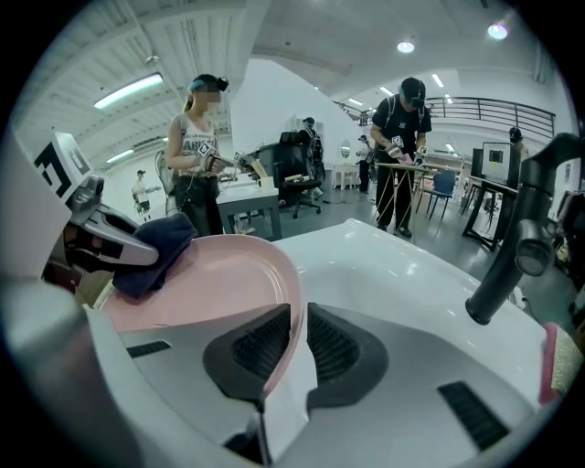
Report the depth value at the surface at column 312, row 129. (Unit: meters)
2.288 m
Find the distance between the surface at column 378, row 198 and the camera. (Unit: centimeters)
129.6 cm
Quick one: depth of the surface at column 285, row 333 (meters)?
0.098 m
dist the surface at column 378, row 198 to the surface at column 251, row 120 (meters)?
2.643 m
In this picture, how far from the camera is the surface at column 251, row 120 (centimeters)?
212.3 cm
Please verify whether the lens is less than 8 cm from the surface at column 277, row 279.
no
